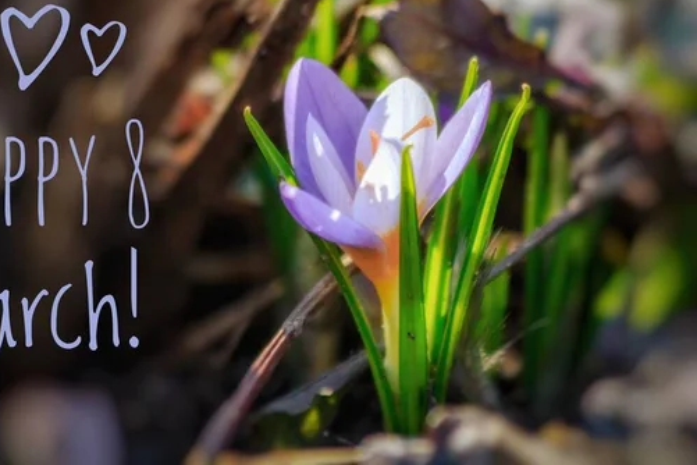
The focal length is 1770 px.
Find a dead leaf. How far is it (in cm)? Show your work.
Position in the image: (461, 39)
Opposite edges: (383, 17), (586, 85)
Size in pixels = √((586 − 383)² + (85 − 17)²) = 214 px
True size ≈ 5.9 cm
Depth = focal length × true size / size in pixels = 1770 × 5.9 / 214 = 48.8 cm
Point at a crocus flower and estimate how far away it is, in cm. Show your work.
Position in the image: (372, 167)
Opposite edges: (327, 67), (394, 376)
Size in pixels = √((394 − 327)² + (376 − 67)²) = 316 px
True size ≈ 7.3 cm
Depth = focal length × true size / size in pixels = 1770 × 7.3 / 316 = 40.9 cm
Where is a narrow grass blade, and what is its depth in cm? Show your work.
Position in the image: (340, 277)
Opposite edges: (248, 107), (398, 425)
Size in pixels = √((398 − 248)² + (425 − 107)²) = 352 px
True size ≈ 8.2 cm
Depth = focal length × true size / size in pixels = 1770 × 8.2 / 352 = 41.2 cm
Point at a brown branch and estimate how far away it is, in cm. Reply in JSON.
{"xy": [228, 114], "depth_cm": 50.8}
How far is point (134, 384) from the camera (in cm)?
60.1
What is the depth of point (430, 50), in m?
0.479
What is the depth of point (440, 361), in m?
0.421
